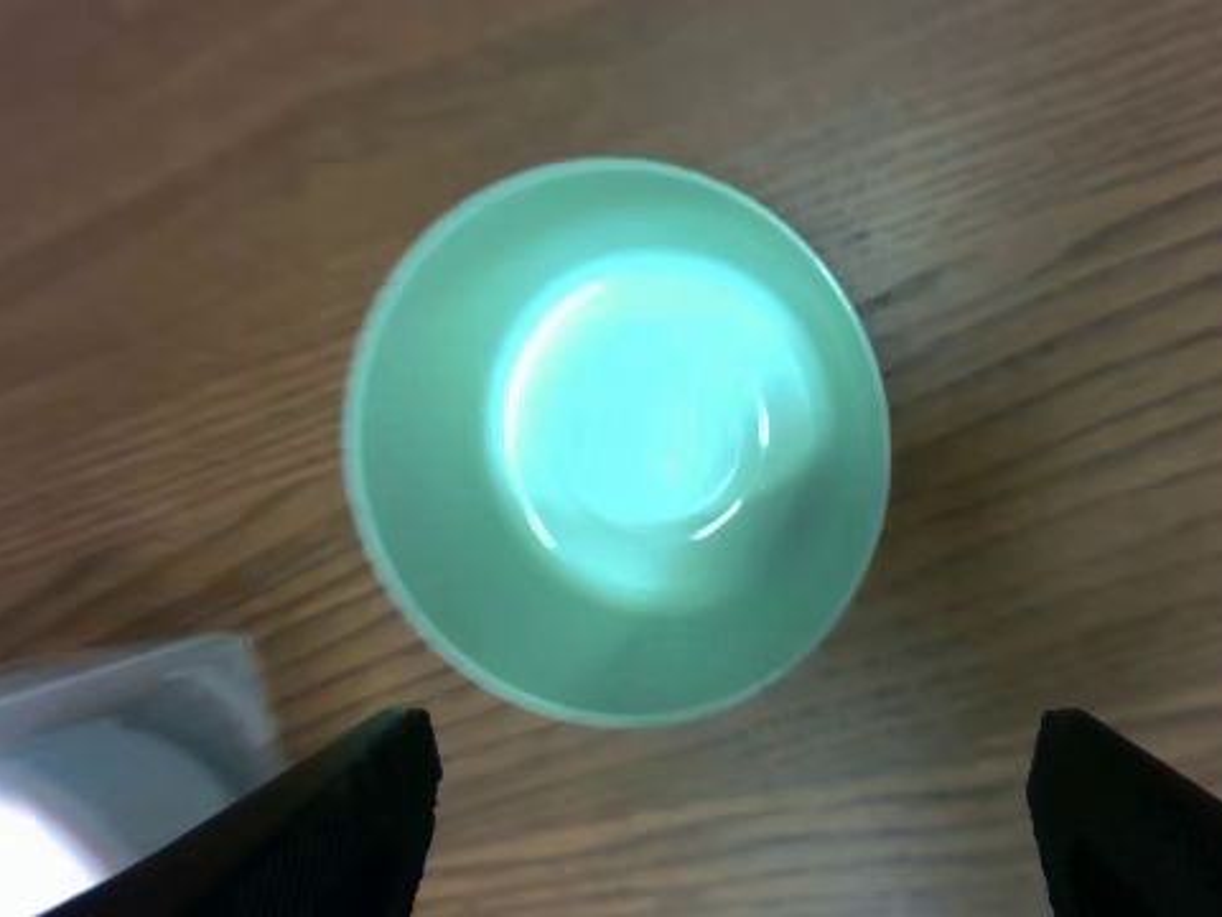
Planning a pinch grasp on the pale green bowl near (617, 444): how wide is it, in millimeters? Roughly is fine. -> Roughly 120 millimetres.
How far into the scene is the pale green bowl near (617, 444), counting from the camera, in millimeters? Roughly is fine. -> It's 222 millimetres away.
